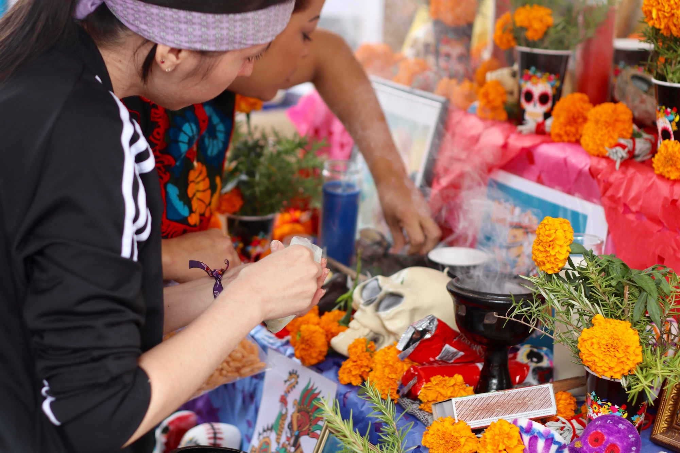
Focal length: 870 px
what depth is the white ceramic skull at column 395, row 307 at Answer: 115 cm
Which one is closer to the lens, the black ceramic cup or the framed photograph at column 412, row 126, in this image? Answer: the black ceramic cup
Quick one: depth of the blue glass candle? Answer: 148 cm
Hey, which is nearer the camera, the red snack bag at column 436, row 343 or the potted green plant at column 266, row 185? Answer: the red snack bag
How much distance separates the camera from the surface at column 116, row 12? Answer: 87 cm
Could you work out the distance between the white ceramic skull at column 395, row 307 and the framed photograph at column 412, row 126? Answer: 51 cm
